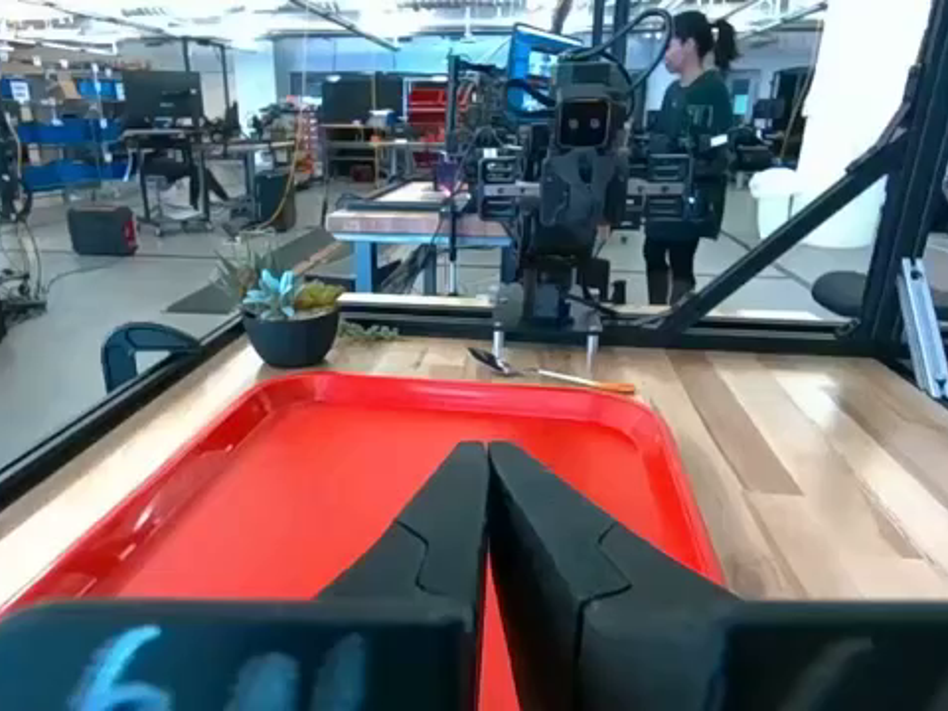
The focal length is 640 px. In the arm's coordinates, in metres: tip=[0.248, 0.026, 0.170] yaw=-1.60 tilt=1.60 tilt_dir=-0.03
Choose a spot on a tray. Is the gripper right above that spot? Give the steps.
Tray: pixel (273, 500)
Spot straight below the gripper: below the image
Gap right in the image ≈ -0.123 m
Gap up in the image ≈ 0.290 m
Image right, in the arm's axes = (cos(yaw), sin(yaw)) = (cos(-1.60), sin(-1.60)) = (-0.029, -1.000)
Image up, in the arm's axes = (-sin(yaw), cos(yaw)) = (1.000, -0.029)
Move = gap right · image right + gap up · image up = -0.123 · (-0.029, -1.000) + 0.290 · (1.000, -0.029) = (0.294, 0.115) m
Goal = tip + move = (0.248, 0.026) + (0.294, 0.115) = (0.542, 0.141) m
Distance to move = √(0.294² + 0.115²) = 0.316 m
Lined up (within 0.02 m)? 0.316 ≥ 0.02, so no
